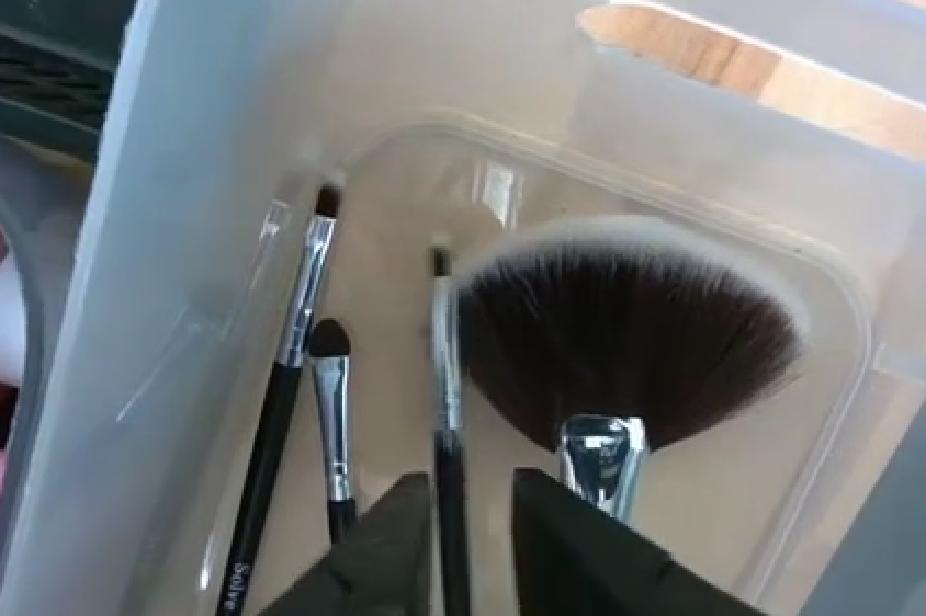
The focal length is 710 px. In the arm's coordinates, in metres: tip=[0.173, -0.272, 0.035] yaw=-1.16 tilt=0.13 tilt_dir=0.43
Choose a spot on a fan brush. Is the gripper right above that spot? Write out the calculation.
Fan brush: pixel (630, 349)
Spot straight below the gripper: (455, 424)
Gap right in the image ~ 0.031 m
Gap up in the image ~ 0.019 m
Image right, in the arm's axes = (cos(yaw), sin(yaw)) = (cos(-1.16), sin(-1.16)) = (0.399, -0.917)
Image up, in the arm's axes = (-sin(yaw), cos(yaw)) = (0.917, 0.399)
Move = gap right * image right + gap up * image up = 0.031 * (0.399, -0.917) + 0.019 * (0.917, 0.399) = (0.030, -0.021) m
Goal = tip + move = (0.173, -0.272) + (0.030, -0.021) = (0.203, -0.293) m
Distance to move = sqrt(0.030**2 + (-0.021)**2) = 0.037 m
Lined up (within 0.02 m)? 0.037 >= 0.02, so no
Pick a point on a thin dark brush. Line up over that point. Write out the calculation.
Thin dark brush: pixel (446, 448)
Spot straight below the gripper: (455, 424)
Gap right in the image ~ -0.002 m
Gap up in the image ~ -0.005 m
Image right, in the arm's axes = (cos(yaw), sin(yaw)) = (cos(-1.16), sin(-1.16)) = (0.399, -0.917)
Image up, in the arm's axes = (-sin(yaw), cos(yaw)) = (0.917, 0.399)
Move = gap right * image right + gap up * image up = -0.002 * (0.399, -0.917) + (-0.005) * (0.917, 0.399) = (-0.005, 0.000) m
Goal = tip + move = (0.173, -0.272) + (-0.005, 0.000) = (0.168, -0.272) m
Distance to move = sqrt((-0.005)**2 + 0.000**2) = 0.005 m
Lined up to begin with (within 0.02 m)? 0.005 < 0.02, so yes
